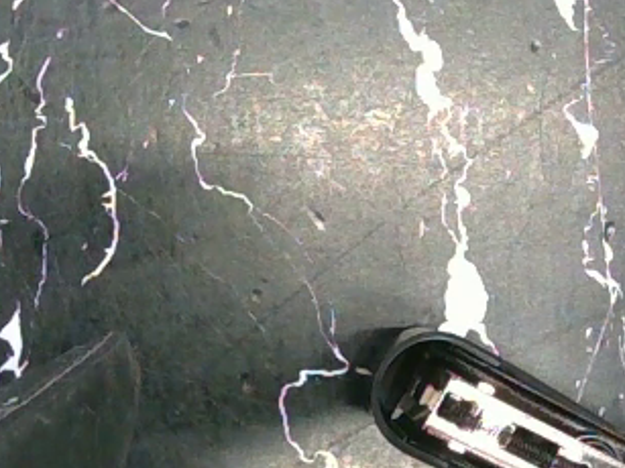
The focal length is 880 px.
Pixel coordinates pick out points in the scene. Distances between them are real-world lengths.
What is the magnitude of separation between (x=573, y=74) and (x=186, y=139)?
94mm

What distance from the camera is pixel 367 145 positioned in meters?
0.205

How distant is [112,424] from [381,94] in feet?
0.331

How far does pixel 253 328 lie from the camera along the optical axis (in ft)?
0.668

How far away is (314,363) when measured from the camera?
20.6 centimetres

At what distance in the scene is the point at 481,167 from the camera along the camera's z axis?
0.687ft

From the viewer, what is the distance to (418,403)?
0.602 ft

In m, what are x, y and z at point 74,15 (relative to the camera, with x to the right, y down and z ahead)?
(-0.051, -0.047, 0.196)

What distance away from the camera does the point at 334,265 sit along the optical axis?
20.6cm

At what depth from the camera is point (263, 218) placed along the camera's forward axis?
0.666 feet

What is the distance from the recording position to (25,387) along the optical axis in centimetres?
12.3

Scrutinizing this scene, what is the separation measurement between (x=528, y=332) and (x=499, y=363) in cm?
2.9

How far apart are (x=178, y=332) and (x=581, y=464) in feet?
0.310

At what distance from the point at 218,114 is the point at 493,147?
6.5cm

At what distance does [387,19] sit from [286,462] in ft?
0.348

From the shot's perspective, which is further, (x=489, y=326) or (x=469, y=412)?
(x=489, y=326)

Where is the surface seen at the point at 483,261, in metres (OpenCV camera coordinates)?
(0.042, 0.007, 0.210)

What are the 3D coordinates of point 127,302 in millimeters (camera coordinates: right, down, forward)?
(-40, 15, 200)

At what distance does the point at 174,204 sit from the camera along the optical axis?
200 mm
